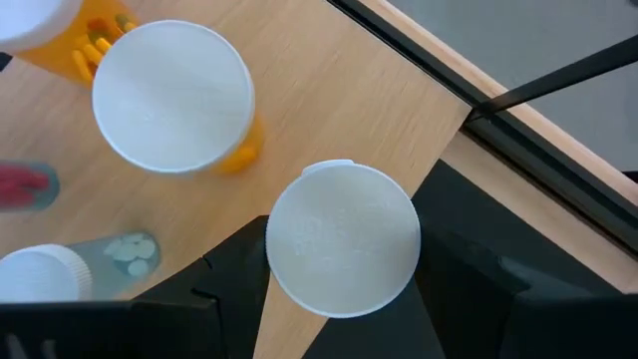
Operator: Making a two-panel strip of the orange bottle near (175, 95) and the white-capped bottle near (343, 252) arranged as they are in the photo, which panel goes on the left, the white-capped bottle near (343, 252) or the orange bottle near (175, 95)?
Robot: the orange bottle
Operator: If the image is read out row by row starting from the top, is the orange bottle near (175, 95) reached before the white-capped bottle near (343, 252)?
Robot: yes
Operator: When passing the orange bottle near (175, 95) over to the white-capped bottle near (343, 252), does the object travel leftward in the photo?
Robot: no
